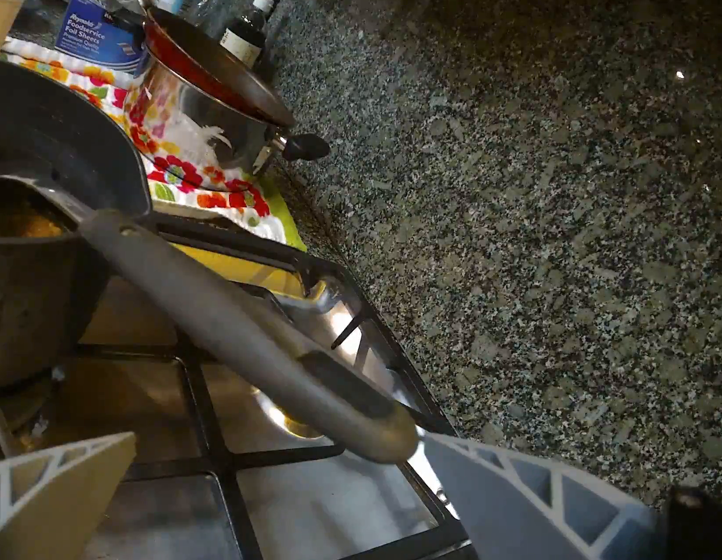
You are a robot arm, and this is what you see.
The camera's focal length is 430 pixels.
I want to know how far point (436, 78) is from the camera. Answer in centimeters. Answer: Approximately 53.8 centimeters
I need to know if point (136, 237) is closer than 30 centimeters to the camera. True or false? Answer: True
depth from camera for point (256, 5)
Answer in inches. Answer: Approximately 27.3 inches
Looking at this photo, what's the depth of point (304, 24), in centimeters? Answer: Approximately 74.6 centimeters
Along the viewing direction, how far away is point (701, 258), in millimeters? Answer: Approximately 333 millimeters
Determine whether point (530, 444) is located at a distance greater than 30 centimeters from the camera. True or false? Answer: True
